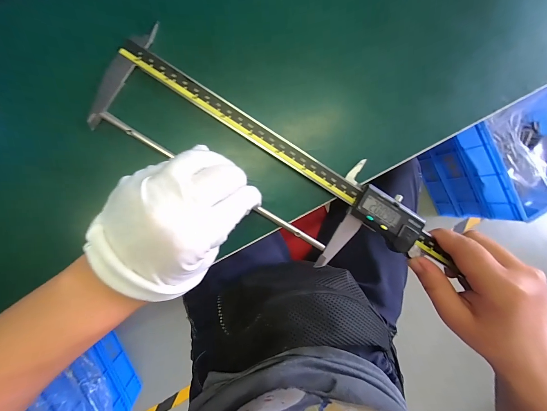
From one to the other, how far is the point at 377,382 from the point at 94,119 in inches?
15.23

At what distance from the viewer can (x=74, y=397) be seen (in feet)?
2.016

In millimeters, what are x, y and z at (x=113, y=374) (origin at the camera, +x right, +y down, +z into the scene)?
(-473, 500, 762)

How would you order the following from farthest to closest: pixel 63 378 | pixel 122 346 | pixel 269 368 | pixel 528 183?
pixel 122 346, pixel 528 183, pixel 63 378, pixel 269 368

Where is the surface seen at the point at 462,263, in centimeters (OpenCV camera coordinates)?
(14.6, 4.4, 19.9)

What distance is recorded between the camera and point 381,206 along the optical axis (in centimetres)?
21.0

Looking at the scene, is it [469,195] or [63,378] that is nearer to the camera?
[63,378]

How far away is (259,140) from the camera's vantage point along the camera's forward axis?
207 millimetres

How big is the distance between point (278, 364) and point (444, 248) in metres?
0.206

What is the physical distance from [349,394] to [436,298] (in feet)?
0.452

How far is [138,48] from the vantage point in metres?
0.197

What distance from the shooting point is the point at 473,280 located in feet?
0.634

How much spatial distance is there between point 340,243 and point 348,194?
4.1cm

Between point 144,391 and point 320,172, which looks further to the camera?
point 144,391

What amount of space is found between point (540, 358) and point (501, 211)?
29.42 inches

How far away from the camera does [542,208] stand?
0.716 m

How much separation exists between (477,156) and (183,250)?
2.960 ft

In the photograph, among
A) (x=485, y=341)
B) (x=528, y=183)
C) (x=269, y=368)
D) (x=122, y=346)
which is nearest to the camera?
(x=485, y=341)

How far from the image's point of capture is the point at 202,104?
20.3 centimetres

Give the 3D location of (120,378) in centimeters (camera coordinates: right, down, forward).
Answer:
(-46.3, 52.5, 77.9)

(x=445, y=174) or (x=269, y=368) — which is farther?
(x=445, y=174)

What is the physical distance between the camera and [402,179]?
1.576 ft

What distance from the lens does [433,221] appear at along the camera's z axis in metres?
1.063
